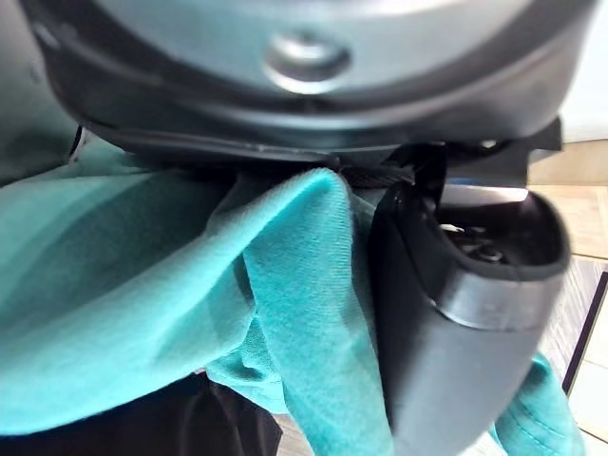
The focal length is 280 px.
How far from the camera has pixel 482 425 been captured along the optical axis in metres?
0.066

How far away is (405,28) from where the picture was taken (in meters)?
0.036

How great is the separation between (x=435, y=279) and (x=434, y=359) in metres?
0.017

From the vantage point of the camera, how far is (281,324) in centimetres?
6.2

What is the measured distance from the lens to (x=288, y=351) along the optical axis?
0.204 ft

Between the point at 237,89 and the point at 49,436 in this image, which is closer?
the point at 237,89

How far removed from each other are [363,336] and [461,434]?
36 mm

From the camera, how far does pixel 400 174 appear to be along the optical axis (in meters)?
0.071

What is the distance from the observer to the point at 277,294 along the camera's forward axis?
61mm

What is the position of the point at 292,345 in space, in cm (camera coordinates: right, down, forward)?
(-0.5, 2.2, 6.2)

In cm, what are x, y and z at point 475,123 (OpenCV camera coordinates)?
(2.7, -2.0, 4.8)

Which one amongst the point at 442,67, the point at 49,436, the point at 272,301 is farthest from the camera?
the point at 49,436

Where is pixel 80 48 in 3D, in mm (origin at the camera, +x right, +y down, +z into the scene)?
(-33, -28, 39)

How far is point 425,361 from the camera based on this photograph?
0.183 feet

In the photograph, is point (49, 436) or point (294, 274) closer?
point (294, 274)

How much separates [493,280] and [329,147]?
0.122 feet

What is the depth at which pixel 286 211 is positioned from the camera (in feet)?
0.184

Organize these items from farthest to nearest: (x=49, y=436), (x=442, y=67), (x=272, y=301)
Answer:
(x=49, y=436) > (x=272, y=301) > (x=442, y=67)

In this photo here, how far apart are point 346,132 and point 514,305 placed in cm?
4.1

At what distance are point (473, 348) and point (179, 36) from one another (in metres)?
0.069

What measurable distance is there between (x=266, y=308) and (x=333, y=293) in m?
0.016

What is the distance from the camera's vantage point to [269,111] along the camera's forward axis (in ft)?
0.154

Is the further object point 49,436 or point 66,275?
point 49,436
